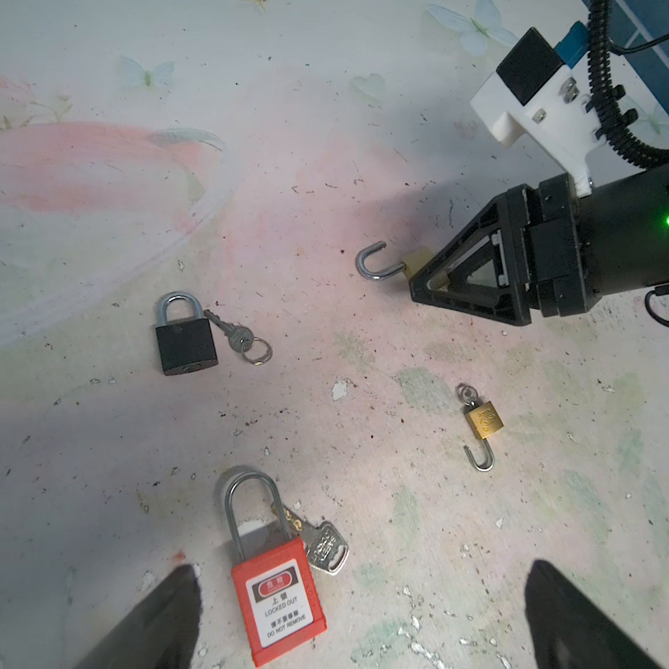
- For the fingers to point straight at the red padlock at <276, 600>, how much horizontal and vertical travel is needed?
- 0.041m left / 0.105m down
- Please estimate the fingertips' distance from the black padlock at <185, 341>.
- 0.191m
- How far forward, along the gripper's axis, is the key at <327, 547> from the tips of the jaws?
- 0.097m
- The red padlock at <276, 600> — how far ahead of the fingertips along the approach axis?
- 0.064m
